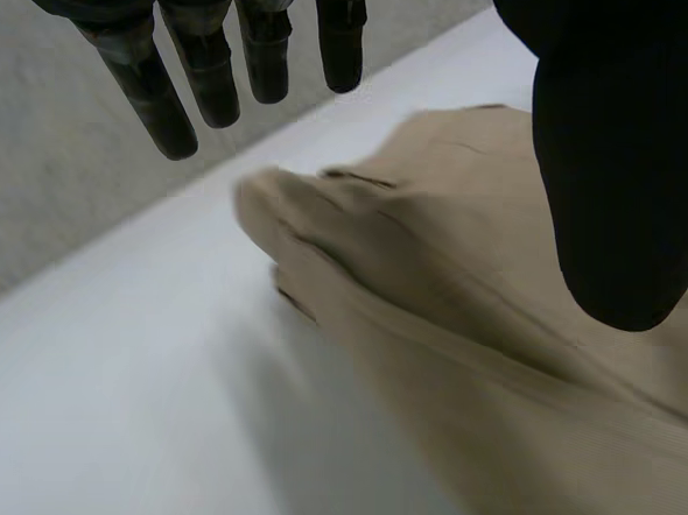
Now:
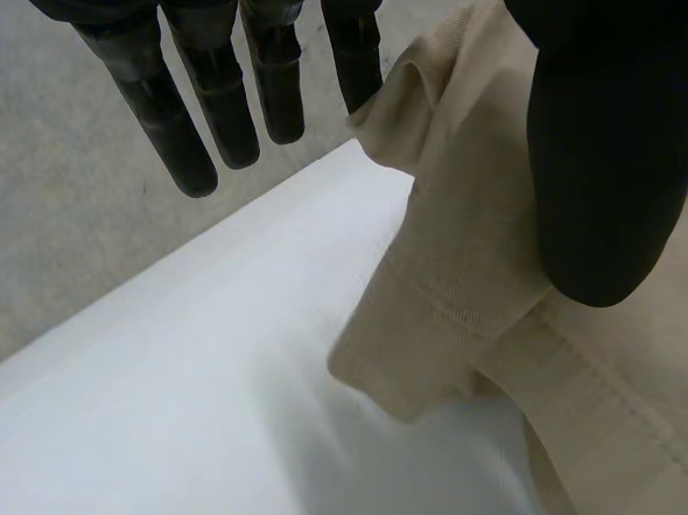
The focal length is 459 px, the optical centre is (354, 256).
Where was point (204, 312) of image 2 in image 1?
[109, 318]
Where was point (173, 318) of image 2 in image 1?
[71, 326]
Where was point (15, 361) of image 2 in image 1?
out of view
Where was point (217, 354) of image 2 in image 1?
[115, 373]
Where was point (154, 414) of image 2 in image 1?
[25, 455]
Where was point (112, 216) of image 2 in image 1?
[8, 203]
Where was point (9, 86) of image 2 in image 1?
out of view
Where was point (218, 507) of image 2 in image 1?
out of view
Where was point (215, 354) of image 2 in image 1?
[112, 373]
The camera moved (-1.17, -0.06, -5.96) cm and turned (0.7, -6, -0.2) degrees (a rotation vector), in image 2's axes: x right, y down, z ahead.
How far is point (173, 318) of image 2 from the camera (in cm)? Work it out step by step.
Match in image 1: (71, 326)
Lens distortion: small
Corrected for the turn = (71, 326) rotated by (-0.7, 6, 0.2) degrees = (133, 327)
Parallax in x = 133 - 173 = -40 px
Pixels from centre = 133 - 354 = -221 px
Depth = (focal length · move right - pixels from centre · move ahead) / parallax = (459 · (-1.17) - (-221) · (-5.96)) / (-40) = (-537.03 - 1317.16) / (-40) = -1854.19 / (-40) = 46.4 cm
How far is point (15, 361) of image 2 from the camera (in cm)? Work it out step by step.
Match in image 1: out of view, so can't triangulate
Depth ≈ 60.0 cm
